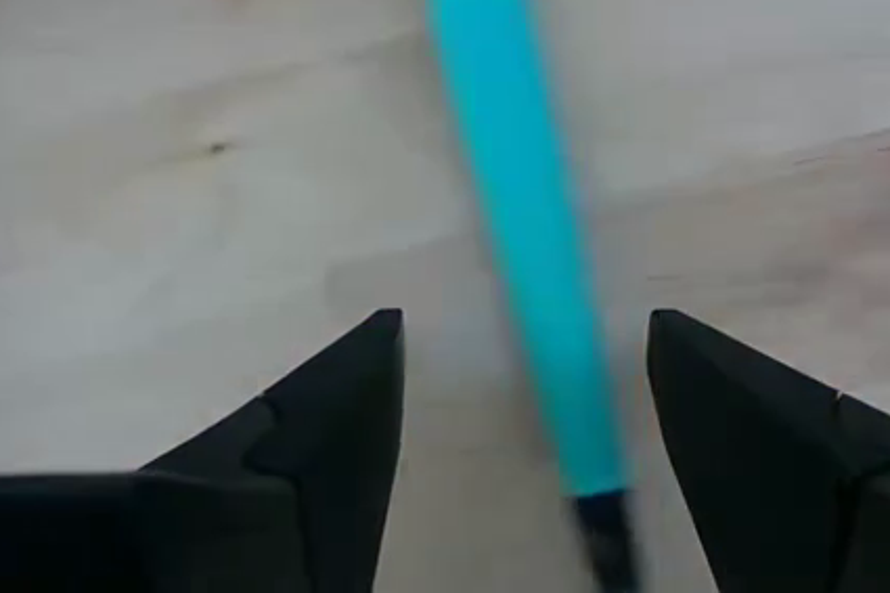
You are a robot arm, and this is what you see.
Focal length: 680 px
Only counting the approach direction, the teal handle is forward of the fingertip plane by 0.7 in.
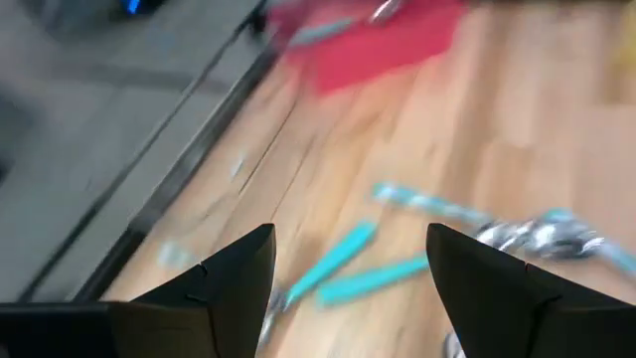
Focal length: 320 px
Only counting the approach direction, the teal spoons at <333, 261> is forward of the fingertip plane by 7.0 in.
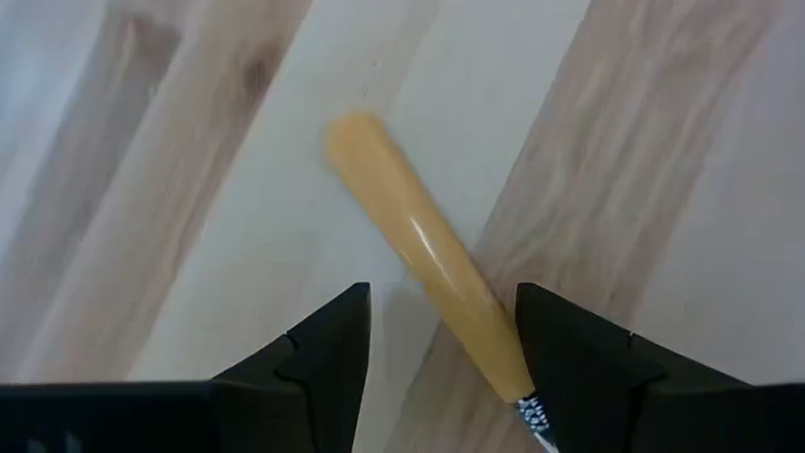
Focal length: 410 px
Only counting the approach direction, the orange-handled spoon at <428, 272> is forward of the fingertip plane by 0.4 in.
